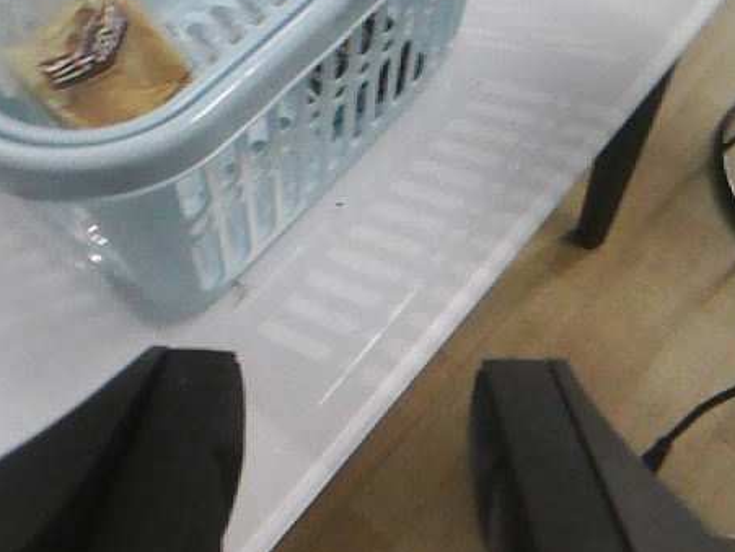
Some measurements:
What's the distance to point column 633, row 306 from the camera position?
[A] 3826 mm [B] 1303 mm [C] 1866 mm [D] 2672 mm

B

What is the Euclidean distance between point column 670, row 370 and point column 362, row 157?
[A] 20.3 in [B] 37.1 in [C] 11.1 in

B

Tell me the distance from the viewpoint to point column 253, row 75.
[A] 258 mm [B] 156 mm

A

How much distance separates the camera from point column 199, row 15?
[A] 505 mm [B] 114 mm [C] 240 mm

A

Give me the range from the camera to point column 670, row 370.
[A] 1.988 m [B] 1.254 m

B

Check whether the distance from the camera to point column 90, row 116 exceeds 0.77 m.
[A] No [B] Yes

A

